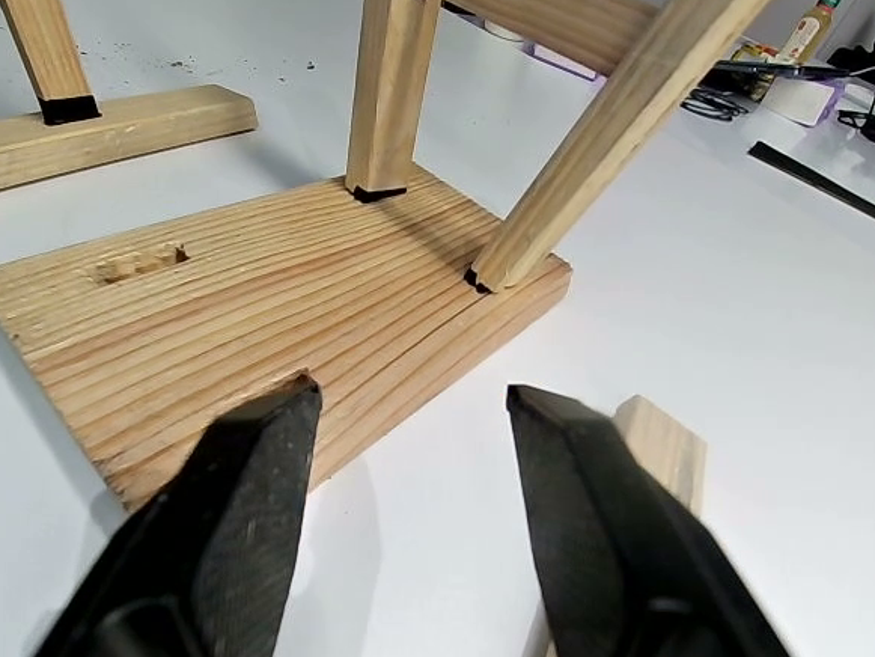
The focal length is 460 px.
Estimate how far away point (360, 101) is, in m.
0.224
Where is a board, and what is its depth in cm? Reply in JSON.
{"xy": [274, 329], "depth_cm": 17.0}
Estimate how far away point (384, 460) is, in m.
0.171
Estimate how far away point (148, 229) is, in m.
0.193
